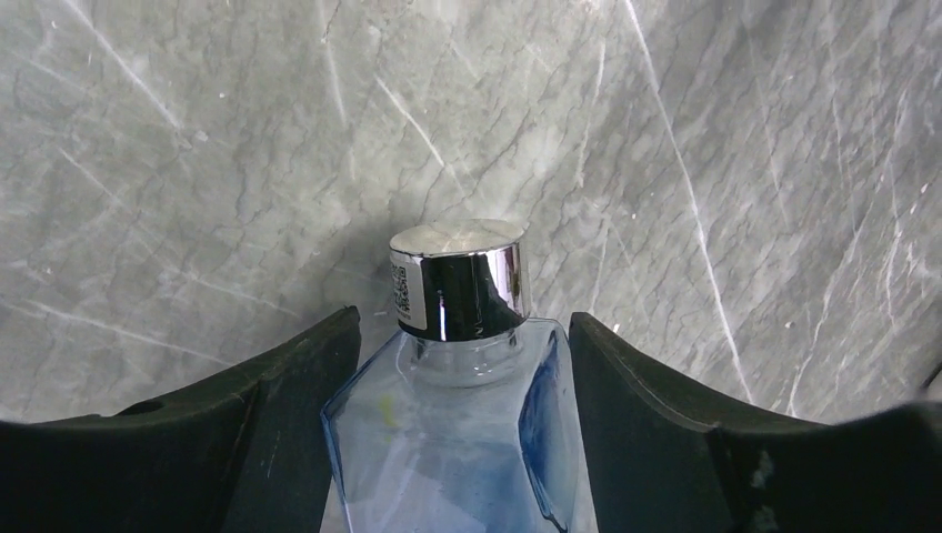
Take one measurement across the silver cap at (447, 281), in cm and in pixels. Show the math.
True size ≈ 3.4 cm
Edges: (395, 286), (526, 275)
Size in pixels = √((526 − 395)² + (286 − 275)²) = 131 px
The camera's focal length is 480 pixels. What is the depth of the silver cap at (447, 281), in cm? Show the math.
Depth = focal length × true size / size in pixels = 480 × 3.4 / 131 = 12.5 cm
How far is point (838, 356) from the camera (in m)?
0.269
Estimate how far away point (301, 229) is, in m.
0.139
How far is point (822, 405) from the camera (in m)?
0.284
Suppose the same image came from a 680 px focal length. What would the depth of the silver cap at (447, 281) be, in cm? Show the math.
Depth = focal length × true size / size in pixels = 680 × 3.4 / 131 = 17.6 cm
